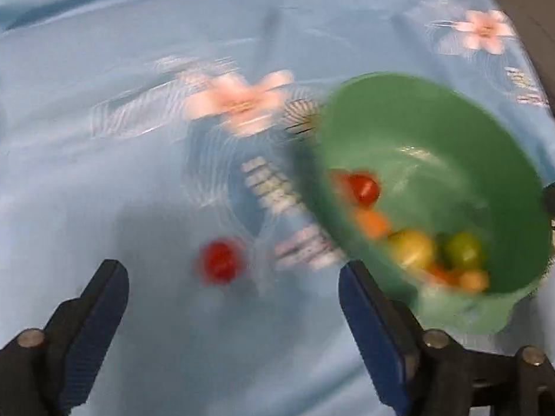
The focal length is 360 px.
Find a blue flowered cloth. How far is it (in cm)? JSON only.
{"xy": [16, 124], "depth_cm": 26.3}
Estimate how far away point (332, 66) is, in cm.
42.0
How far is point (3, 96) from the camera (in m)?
0.297
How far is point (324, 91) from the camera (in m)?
0.381
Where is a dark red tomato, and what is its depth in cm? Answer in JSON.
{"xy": [222, 260], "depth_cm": 21.8}
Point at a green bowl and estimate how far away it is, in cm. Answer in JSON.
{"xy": [451, 172], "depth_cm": 30.4}
